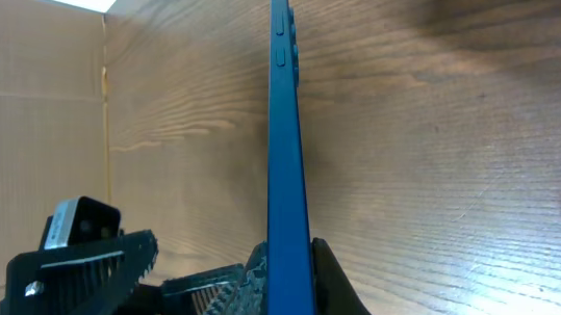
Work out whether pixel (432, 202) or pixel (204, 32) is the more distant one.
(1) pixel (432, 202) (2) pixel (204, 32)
(2) pixel (204, 32)
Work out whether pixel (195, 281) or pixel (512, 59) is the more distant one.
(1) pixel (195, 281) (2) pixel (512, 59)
(1) pixel (195, 281)
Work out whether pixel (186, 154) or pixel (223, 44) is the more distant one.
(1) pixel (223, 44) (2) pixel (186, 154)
(2) pixel (186, 154)
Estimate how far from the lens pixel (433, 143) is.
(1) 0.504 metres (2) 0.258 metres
(2) 0.258 metres
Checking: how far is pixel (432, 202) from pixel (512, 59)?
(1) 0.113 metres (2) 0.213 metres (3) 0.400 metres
(1) 0.113 metres
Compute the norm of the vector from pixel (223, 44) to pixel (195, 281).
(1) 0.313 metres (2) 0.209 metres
(1) 0.313 metres
